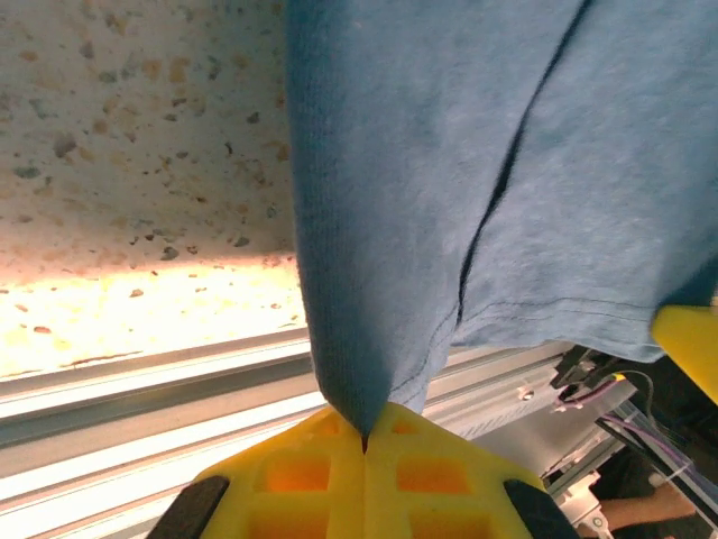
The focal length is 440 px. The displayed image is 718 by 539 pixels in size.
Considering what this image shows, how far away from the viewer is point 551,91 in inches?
4.49

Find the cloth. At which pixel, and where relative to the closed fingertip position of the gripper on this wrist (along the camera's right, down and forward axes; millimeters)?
(393,225), offset (7, -45, 11)

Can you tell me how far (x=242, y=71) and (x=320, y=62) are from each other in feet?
0.050

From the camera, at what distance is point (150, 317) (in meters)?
0.107

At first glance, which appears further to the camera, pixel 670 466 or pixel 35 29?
pixel 670 466

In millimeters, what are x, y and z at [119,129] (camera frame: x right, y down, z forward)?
(-42, -24, 76)

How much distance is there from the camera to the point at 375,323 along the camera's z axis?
0.102m

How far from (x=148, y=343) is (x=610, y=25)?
141 mm

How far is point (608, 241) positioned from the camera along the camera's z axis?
0.538ft

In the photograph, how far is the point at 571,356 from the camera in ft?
1.058

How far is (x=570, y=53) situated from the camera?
4.24 inches

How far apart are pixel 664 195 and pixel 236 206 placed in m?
0.150

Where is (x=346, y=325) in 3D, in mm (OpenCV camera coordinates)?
(-3, 12, 90)

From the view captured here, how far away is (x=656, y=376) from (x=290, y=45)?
0.382 meters

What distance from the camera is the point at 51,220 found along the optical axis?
0.080m

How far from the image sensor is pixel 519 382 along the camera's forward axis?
12.04 inches

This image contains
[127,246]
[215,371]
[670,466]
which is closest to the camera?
[127,246]
